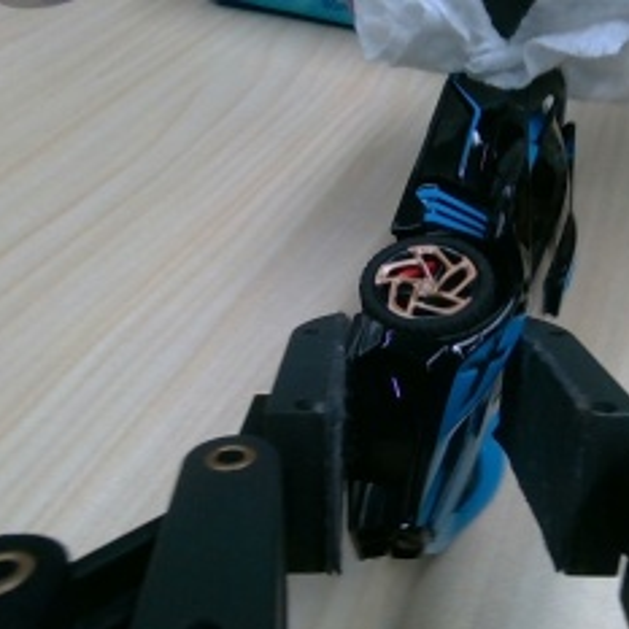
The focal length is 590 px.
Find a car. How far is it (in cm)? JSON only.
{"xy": [468, 274], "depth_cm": 8.8}
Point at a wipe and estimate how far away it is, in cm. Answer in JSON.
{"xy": [611, 41], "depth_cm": 12.3}
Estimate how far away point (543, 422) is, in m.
0.08
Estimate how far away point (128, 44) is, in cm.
28.4
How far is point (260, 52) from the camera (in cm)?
27.8
